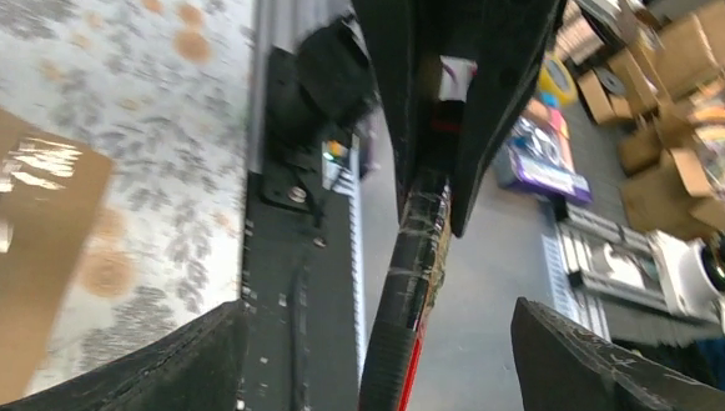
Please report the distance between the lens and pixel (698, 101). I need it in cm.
314.8 cm

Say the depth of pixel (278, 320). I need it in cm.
49.0 cm

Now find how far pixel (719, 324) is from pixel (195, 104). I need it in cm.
102.6 cm

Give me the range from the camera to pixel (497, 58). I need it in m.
0.181 m

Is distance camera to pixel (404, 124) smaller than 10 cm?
No

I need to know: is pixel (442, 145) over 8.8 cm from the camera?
Yes

